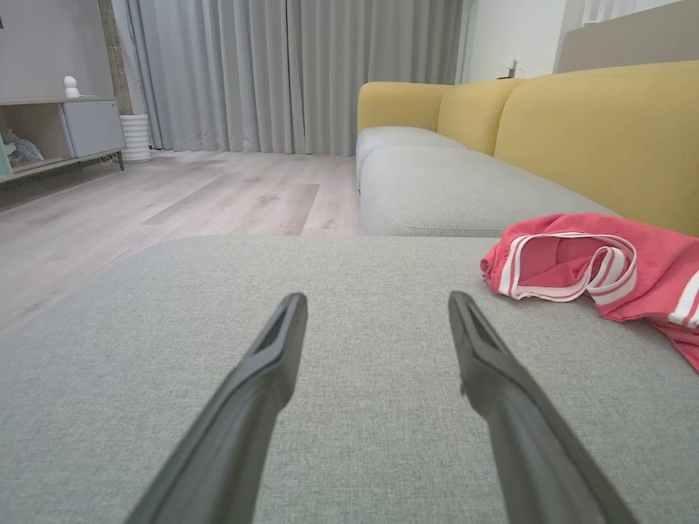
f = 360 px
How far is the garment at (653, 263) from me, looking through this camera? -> Roughly 0.289 m.
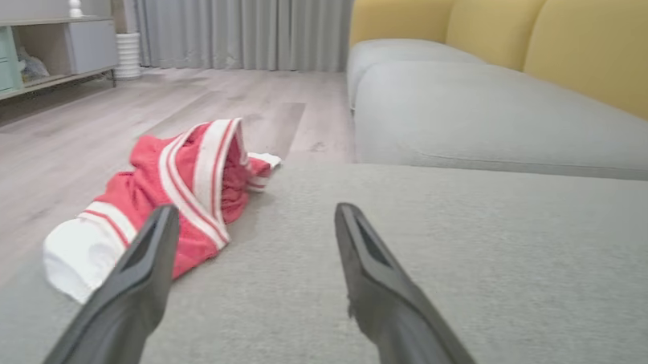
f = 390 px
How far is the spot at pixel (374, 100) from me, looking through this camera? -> Roughly 1.154 m.
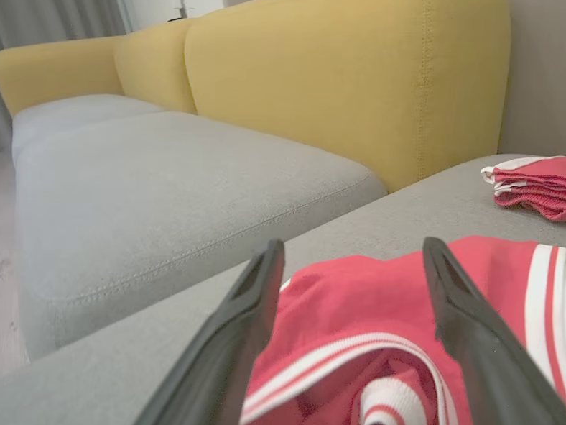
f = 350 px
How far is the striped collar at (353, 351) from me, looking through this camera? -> Roughly 0.142 m.
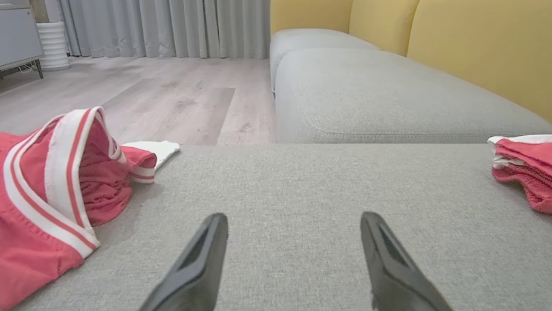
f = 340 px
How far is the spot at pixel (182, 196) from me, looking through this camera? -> Roughly 0.315 m.
